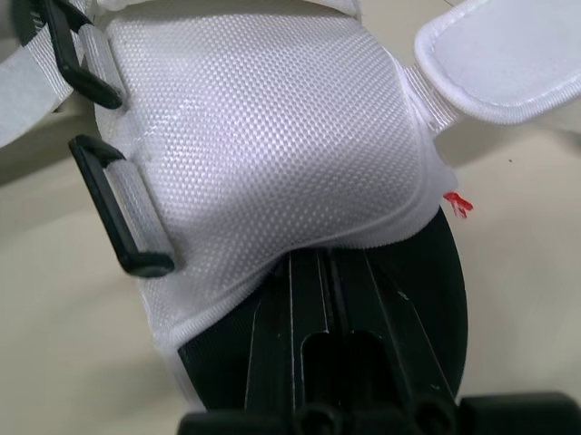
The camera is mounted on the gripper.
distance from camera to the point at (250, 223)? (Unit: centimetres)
It's about 7.5 centimetres away.
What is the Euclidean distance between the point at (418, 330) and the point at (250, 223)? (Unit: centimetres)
Roughly 3.9 centimetres.
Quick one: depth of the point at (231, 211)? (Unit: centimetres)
That's 7.5 centimetres.
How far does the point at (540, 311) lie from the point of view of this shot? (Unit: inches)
4.4 inches or so.
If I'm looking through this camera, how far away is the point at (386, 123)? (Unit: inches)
The point at (386, 123) sits about 3.2 inches away.
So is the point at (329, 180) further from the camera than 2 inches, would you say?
Yes.
